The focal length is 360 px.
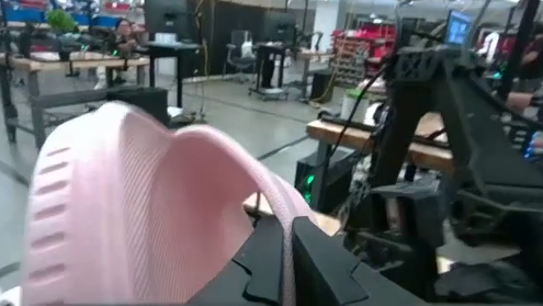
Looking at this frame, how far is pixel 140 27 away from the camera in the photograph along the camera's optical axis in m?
4.143

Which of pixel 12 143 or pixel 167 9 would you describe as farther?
pixel 167 9

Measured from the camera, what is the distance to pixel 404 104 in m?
0.561

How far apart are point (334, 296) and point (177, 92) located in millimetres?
4981

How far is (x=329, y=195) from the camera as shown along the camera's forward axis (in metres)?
2.145

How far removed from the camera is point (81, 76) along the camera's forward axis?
3.762m

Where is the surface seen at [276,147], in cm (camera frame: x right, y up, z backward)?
(5.9, 5.9, -418.6)

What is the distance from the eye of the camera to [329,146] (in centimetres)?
189.3

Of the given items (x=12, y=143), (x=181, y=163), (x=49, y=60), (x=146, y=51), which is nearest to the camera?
(x=181, y=163)

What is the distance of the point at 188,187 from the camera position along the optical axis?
142mm

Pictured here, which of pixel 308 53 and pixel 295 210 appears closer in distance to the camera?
pixel 295 210

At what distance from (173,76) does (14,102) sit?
6.107 ft

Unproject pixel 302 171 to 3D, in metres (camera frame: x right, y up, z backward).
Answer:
(0.196, -0.123, -2.317)

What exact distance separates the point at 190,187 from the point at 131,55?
4226 millimetres

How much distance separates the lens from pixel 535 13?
1.433 m

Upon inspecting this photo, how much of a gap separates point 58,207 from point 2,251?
98.54 inches

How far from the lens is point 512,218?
30.7 centimetres

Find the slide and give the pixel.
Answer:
(125,214)
